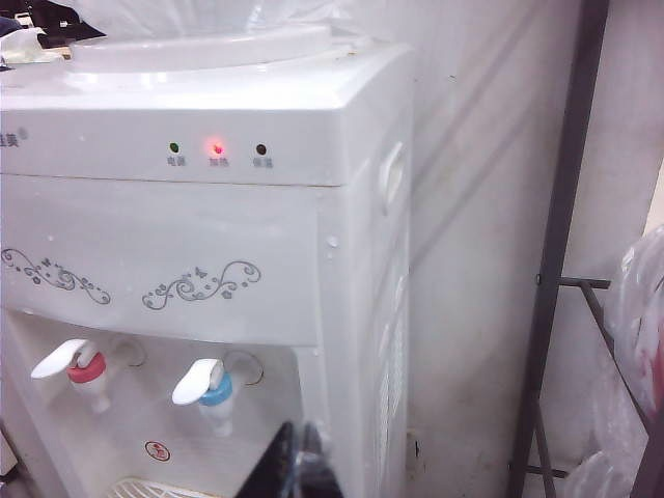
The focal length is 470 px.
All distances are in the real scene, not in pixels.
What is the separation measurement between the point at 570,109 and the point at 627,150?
0.076 m

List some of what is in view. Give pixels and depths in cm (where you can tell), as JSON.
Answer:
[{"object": "white water dispenser", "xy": [198, 218]}, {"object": "blue-collared tap", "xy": [215, 392], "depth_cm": 30.0}, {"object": "dark metal rack", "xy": [560, 260], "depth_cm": 51.2}, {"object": "white vertical switch", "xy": [55, 359], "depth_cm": 31.4}]

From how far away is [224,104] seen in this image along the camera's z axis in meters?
0.232

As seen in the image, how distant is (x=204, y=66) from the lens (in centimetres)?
29.5

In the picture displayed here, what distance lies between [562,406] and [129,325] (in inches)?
21.07

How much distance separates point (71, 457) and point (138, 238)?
27.0 centimetres

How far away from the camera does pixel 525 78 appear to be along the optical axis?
0.467 meters

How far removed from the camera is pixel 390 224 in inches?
15.56

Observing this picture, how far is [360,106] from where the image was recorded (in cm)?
25.1

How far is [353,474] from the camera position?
337 mm

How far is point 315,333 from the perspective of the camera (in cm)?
28.0

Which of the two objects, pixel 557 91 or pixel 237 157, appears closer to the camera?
pixel 237 157

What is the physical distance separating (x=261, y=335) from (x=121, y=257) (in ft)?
0.318

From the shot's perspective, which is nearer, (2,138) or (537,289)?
(2,138)

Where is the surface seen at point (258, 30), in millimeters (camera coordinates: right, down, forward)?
(-53, -145, 317)

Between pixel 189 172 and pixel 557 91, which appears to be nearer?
pixel 189 172

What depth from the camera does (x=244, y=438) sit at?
389mm

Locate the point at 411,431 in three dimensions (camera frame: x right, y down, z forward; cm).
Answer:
(10.8, 26.9, 69.3)
